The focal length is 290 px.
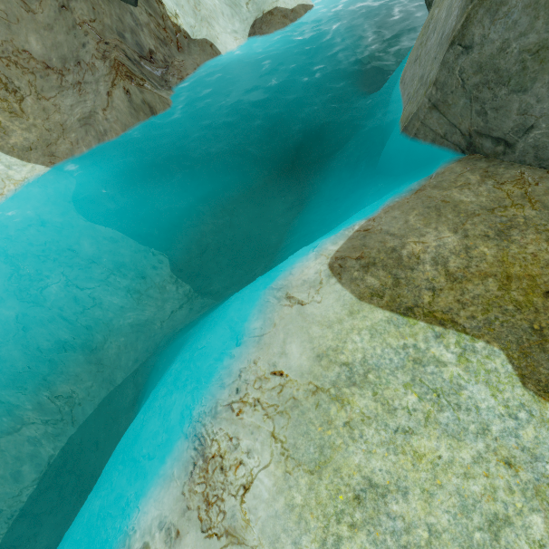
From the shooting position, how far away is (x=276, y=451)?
4.72 meters

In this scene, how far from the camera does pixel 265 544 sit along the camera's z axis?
13.5 feet

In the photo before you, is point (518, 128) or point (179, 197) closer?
point (518, 128)

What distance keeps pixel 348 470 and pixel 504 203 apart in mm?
6286

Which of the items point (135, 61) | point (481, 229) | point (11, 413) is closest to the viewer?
point (481, 229)

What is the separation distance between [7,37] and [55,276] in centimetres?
1081

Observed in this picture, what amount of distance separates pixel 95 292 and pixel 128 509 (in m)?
8.87

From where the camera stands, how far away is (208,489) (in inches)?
185

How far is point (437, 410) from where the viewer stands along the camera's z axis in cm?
454

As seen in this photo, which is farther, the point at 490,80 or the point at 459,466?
the point at 490,80

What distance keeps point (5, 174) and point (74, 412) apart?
1022cm

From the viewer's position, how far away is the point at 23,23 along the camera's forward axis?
12.4m

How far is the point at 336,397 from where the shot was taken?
4947 millimetres

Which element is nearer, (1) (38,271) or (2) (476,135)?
(2) (476,135)

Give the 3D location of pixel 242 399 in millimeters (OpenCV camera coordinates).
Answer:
(-599, 2312, 5406)

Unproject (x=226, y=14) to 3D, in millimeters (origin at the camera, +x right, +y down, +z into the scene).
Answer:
(-2719, -14557, 15838)

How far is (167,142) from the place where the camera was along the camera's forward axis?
540 inches

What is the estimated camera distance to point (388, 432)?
14.8 feet

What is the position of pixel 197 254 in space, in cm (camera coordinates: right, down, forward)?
(-383, -102, 1425)

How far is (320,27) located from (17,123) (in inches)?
672

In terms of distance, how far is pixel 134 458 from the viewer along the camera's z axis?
5812mm

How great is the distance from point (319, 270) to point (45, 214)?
12083 millimetres

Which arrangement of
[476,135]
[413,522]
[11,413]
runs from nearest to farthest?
[413,522] < [476,135] < [11,413]
